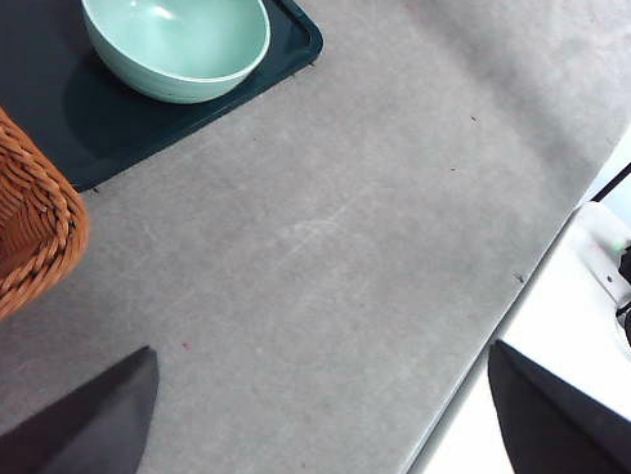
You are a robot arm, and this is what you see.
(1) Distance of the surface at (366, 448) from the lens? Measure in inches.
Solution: 14.3
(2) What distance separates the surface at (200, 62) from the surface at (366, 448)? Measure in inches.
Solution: 11.4
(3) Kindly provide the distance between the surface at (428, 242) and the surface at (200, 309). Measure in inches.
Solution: 7.5
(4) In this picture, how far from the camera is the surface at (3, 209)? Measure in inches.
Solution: 11.9
